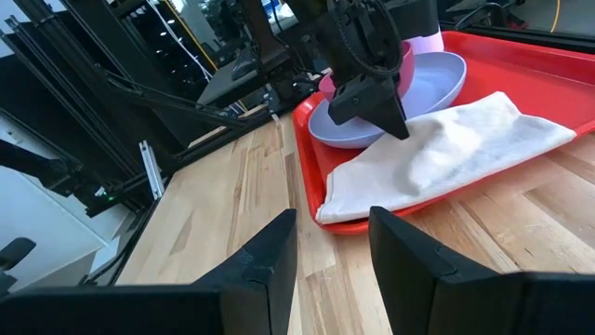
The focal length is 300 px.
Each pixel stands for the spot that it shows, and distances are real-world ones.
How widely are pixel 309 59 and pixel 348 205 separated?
836mm

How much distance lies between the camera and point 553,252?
0.21 m

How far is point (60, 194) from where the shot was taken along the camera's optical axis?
0.75 metres

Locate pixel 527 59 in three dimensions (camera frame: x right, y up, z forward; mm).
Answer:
(301, 146, 400)

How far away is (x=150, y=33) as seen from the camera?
129.45 inches

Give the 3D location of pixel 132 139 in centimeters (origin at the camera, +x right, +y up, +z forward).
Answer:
(-41.8, 6.9, 72.8)

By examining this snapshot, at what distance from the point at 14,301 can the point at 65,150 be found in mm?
3041

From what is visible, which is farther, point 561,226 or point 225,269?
point 561,226

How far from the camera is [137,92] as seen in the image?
2.247ft

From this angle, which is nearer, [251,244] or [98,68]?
[251,244]

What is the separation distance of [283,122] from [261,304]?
0.66 metres

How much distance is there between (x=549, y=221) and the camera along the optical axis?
9.13 inches

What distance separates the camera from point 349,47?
10.74 inches

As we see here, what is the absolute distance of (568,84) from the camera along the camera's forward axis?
33.9 cm

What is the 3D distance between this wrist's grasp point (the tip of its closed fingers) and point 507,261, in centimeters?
19.0

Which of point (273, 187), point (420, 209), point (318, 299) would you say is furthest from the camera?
point (273, 187)

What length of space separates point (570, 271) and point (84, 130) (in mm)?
3262

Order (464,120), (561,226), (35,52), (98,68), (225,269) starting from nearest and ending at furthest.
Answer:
(225,269), (561,226), (464,120), (98,68), (35,52)

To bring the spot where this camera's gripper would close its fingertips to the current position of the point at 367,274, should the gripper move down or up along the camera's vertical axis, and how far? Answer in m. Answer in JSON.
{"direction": "down", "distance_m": 0.078}

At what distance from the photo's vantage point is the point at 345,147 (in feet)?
1.39

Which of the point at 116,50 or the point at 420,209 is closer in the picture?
the point at 420,209

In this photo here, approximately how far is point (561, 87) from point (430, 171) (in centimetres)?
19.3

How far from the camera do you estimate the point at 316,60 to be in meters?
1.06

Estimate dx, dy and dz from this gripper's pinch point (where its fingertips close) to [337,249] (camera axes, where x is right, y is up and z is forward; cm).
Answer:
(2.5, -6.7, 20.4)

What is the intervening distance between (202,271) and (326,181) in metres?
0.20

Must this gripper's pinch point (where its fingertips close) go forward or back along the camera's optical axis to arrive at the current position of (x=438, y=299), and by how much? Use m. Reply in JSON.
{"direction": "back", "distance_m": 0.051}

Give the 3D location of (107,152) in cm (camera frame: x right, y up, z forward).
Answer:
(-174.9, 13.8, 265.2)
